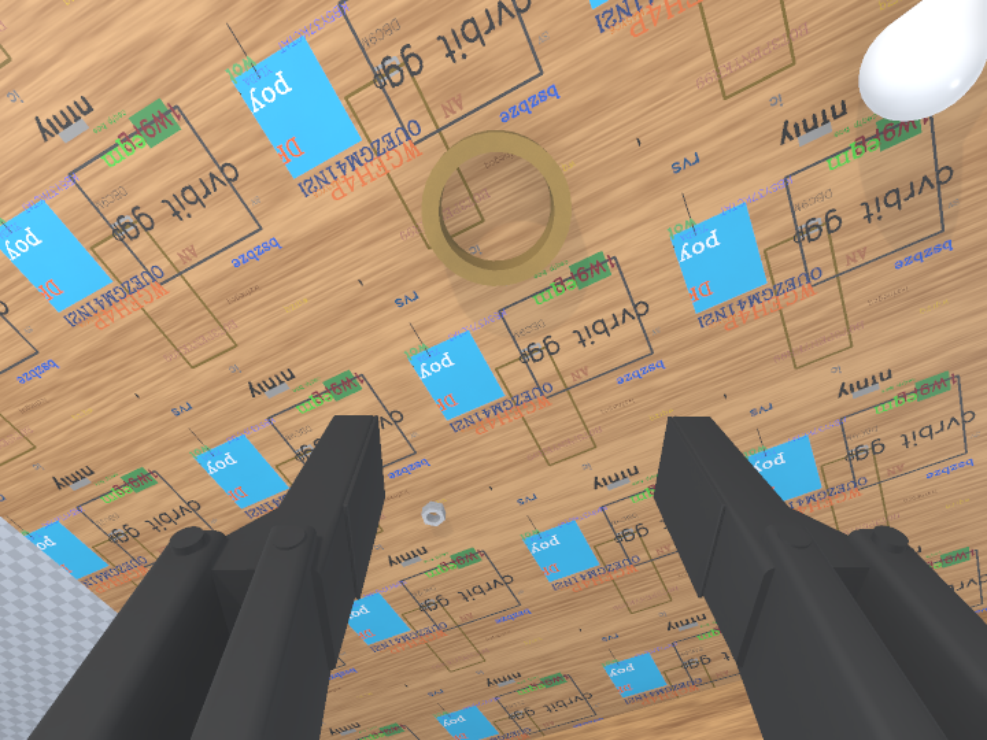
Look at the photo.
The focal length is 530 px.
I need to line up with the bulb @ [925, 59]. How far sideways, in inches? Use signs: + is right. 9
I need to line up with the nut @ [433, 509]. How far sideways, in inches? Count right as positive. -2
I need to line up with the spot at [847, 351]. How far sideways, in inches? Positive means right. 11
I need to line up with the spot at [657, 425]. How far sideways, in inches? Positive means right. 5
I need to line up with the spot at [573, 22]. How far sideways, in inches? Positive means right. 2
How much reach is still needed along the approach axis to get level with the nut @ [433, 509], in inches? 11
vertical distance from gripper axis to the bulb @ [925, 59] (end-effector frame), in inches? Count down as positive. -4
